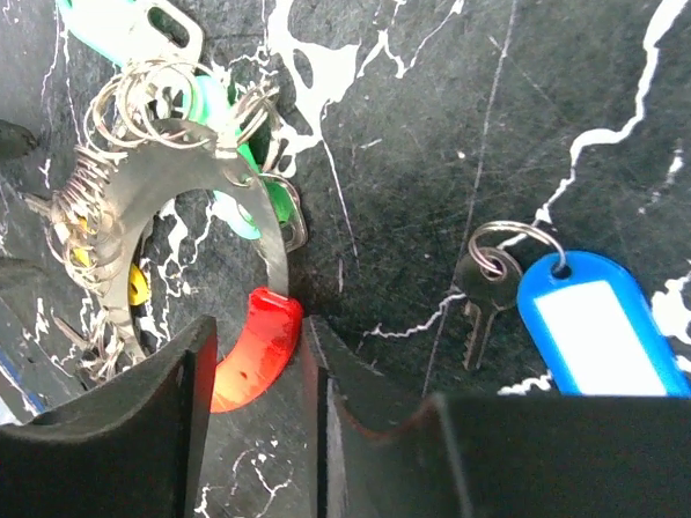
To keep the blue-tagged key near <603, 347> from colliding with the red plastic segment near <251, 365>, which sideways direction in the image should it not be moved, left or right?
Answer:
Left
If the gripper sweeps from the far left of the camera view to the far right, does it pass the blue-tagged key near <603, 347> before or after passing its current position?
Answer:
After
